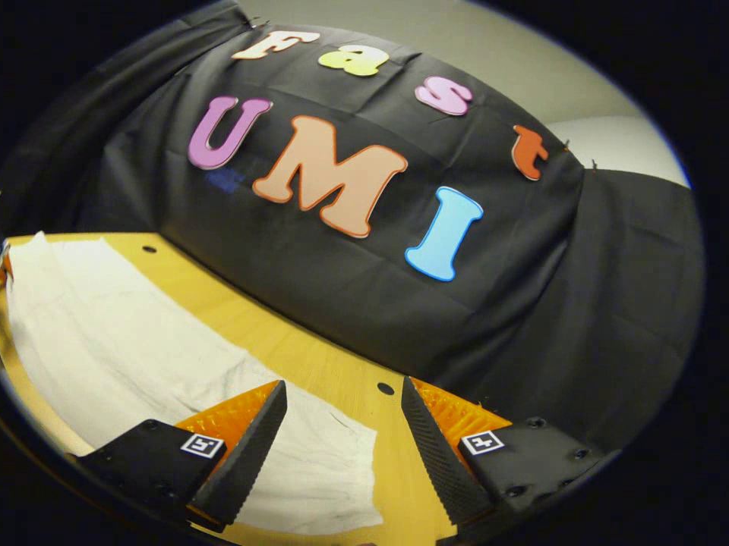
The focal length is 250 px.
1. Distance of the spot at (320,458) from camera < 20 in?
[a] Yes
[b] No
[a] Yes
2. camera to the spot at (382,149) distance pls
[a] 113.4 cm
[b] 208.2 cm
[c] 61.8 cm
[c] 61.8 cm
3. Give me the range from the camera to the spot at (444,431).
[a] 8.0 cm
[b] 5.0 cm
[a] 8.0 cm
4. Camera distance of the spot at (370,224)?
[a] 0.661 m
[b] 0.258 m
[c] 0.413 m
[a] 0.661 m
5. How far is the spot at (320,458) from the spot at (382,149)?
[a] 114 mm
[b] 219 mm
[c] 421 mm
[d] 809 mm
[d] 809 mm
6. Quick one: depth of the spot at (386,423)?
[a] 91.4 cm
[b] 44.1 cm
[b] 44.1 cm
